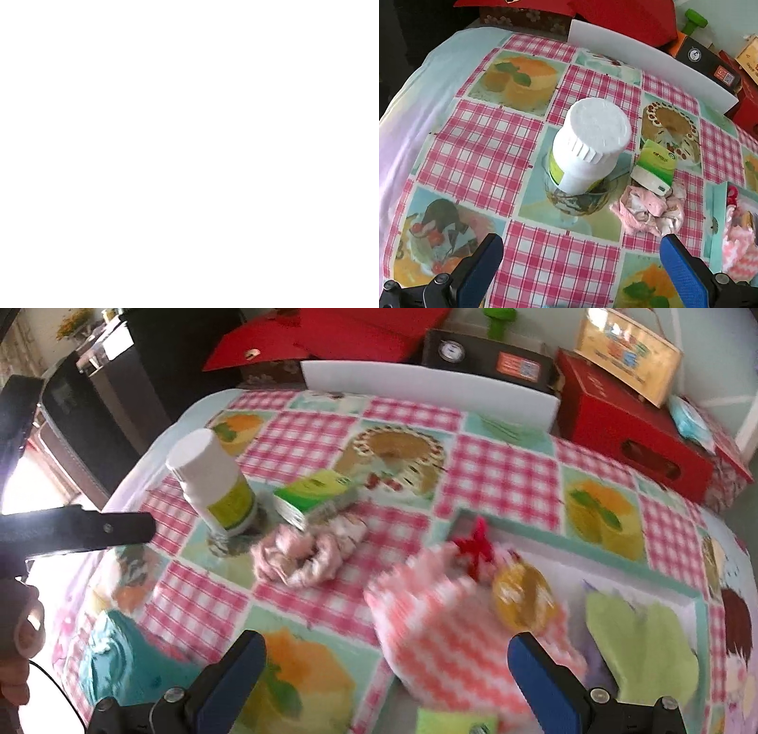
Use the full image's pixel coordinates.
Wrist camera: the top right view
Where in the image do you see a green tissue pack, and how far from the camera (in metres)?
(654, 166), 0.210 metres

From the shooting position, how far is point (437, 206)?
0.182 m

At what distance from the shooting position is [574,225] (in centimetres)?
20.6

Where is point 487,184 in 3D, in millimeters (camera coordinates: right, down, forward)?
(-87, 30, 207)

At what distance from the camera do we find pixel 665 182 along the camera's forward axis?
201 mm

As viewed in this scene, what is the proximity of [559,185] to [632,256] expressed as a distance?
0.112 m

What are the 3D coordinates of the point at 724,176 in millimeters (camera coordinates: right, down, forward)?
(262, 29, 272)

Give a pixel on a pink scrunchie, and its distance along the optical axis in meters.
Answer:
(650, 212), 0.204 meters

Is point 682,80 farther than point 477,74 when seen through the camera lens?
Yes

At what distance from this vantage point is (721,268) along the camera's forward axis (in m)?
0.167

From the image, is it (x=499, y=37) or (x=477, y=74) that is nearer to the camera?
(x=477, y=74)

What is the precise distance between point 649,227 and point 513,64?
0.291 meters

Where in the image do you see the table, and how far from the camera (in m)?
[473,156], 0.216 m

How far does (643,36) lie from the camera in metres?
0.333

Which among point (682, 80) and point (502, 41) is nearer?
point (502, 41)

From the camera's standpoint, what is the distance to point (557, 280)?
0.176 m

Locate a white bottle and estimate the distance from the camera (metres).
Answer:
(589, 147), 0.135 metres

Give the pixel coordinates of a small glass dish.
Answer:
(578, 198)

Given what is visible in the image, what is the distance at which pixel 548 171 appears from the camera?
22.8 centimetres

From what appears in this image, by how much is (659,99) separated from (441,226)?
1.160ft

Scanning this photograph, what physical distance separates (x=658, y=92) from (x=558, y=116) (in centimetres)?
18.4

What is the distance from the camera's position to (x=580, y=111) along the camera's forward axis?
5.76 inches
